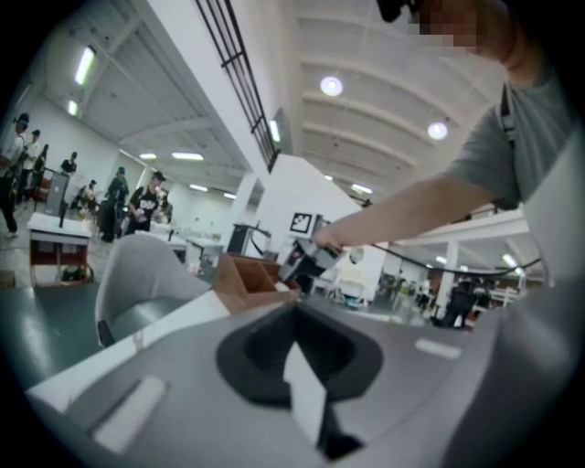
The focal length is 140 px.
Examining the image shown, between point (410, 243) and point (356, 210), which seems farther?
point (410, 243)

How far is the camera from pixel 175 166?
404.7cm

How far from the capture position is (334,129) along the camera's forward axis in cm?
496.2

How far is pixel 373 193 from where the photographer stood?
26.269ft

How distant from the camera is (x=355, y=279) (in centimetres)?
327.7

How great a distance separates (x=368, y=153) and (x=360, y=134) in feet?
3.174

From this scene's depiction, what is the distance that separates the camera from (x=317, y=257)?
0.313 m

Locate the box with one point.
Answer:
(242, 279)

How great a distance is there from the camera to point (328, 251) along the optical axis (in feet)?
0.994

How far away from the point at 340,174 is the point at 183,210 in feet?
28.627

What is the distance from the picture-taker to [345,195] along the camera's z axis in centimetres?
377.7

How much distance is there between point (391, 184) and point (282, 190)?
6702 mm

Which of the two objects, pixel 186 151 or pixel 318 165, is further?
pixel 318 165

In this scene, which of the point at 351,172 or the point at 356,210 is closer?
the point at 356,210

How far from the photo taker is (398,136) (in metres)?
4.000

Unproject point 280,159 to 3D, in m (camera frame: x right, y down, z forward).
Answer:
(-0.428, -2.392, 4.024)

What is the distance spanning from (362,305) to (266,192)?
408.4cm

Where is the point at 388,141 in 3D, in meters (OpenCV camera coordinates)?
(3.938, -3.931, 4.436)
